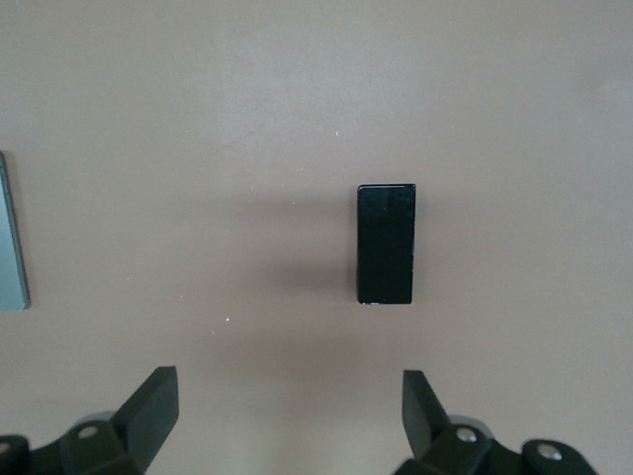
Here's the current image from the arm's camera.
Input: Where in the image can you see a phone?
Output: x=385, y=243
